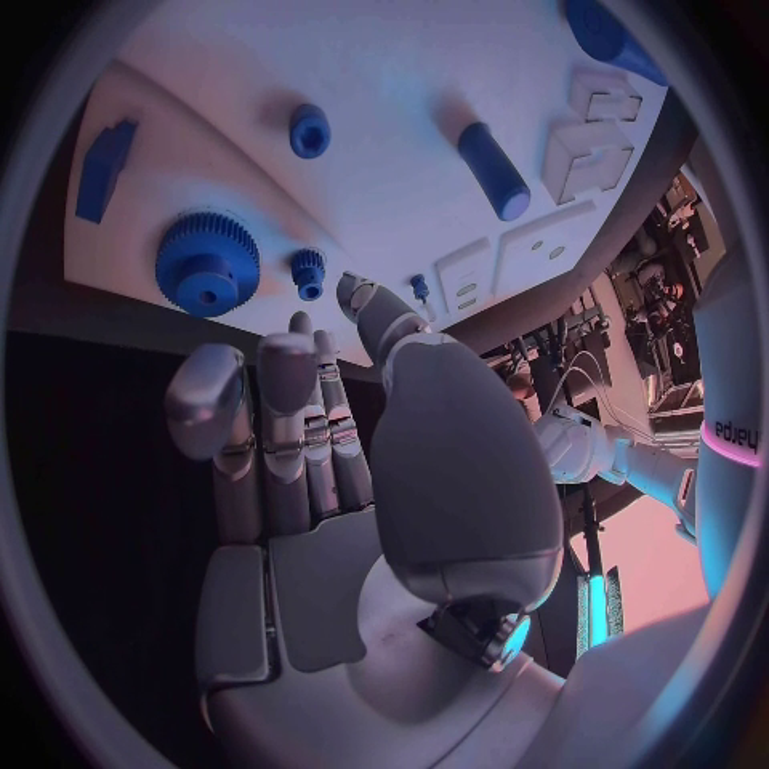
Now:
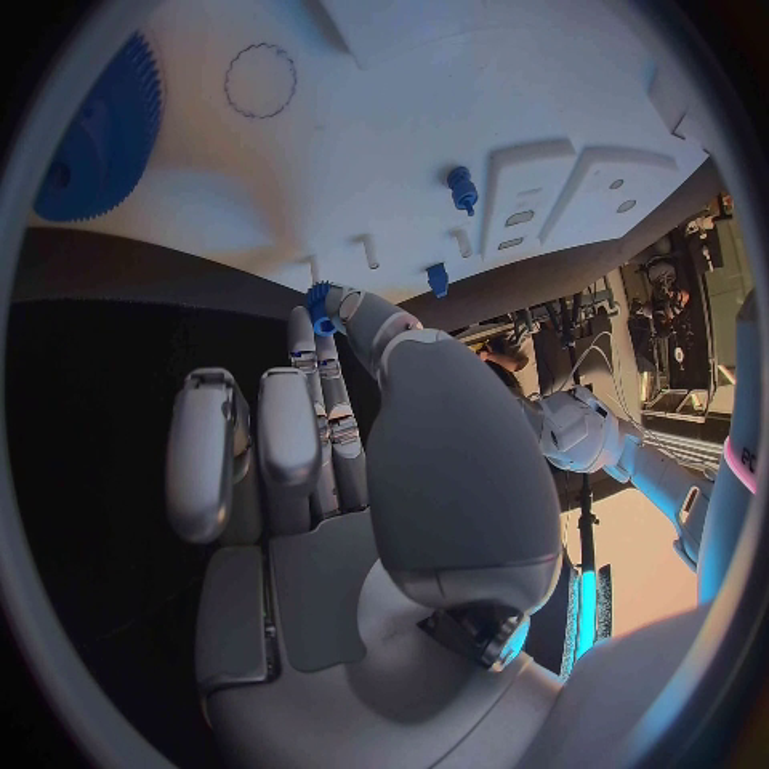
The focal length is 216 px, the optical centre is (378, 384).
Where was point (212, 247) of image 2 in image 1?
[269, 331]
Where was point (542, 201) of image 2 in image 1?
[478, 276]
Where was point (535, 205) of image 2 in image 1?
[475, 280]
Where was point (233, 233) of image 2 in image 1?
[283, 324]
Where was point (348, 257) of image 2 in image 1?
[353, 331]
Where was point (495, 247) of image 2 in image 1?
[456, 308]
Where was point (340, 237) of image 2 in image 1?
[348, 322]
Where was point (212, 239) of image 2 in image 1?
[270, 327]
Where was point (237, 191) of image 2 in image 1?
[290, 304]
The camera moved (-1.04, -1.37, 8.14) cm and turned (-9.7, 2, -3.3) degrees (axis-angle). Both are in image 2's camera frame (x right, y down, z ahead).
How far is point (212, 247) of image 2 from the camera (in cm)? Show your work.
Same point in image 1: (269, 331)
Lens distortion: too large to triangulate
Depth by eye ≈ 9.4 cm
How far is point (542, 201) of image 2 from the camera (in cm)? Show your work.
Same point in image 1: (478, 276)
Lens distortion: too large to triangulate
Depth by eye ≈ 10.5 cm
